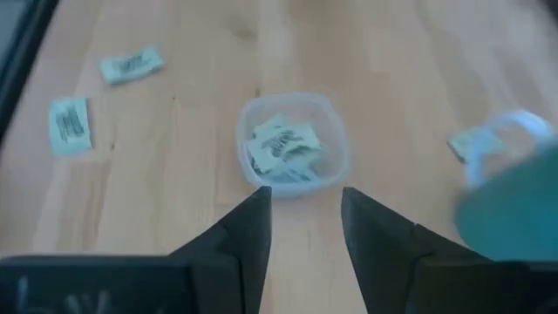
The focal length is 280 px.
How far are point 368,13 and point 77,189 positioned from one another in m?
0.409

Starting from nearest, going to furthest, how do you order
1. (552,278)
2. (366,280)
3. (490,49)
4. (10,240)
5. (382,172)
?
(552,278), (366,280), (10,240), (382,172), (490,49)

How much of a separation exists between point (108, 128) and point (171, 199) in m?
0.096

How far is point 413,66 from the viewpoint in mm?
361

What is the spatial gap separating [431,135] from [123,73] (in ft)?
1.126

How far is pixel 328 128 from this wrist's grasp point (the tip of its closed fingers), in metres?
0.164

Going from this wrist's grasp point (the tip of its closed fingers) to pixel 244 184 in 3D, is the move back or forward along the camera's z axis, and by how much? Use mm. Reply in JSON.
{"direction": "forward", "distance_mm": 154}

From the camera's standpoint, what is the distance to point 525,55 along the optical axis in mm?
403

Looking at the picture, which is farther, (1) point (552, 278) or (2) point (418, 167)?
(2) point (418, 167)

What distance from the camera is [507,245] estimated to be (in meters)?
0.231

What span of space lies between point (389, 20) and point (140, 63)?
13.07 inches

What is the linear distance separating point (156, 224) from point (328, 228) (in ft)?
0.492

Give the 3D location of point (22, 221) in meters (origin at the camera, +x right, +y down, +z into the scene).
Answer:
(-0.206, 0.052, 0.224)

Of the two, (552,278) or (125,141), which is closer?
(552,278)

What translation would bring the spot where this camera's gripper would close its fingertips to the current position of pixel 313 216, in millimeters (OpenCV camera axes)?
(21, 36, 150)

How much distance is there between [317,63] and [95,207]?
276 millimetres

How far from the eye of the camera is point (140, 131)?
0.271m

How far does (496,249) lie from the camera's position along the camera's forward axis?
244mm

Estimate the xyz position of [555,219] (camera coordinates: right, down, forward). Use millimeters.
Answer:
(185, 42, 186)

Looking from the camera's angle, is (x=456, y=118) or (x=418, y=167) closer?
(x=418, y=167)

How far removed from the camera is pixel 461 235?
0.270 m

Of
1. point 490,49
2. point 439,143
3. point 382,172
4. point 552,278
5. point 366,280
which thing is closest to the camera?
point 552,278

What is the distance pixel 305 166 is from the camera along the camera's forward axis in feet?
0.726

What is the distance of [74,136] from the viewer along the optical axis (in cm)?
25.8

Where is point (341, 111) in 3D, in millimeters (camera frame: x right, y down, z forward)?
(70, -51, 315)

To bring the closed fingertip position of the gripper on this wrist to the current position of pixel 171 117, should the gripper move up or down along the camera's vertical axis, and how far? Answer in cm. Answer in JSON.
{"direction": "up", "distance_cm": 5.8}

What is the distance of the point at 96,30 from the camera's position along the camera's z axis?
1.038ft
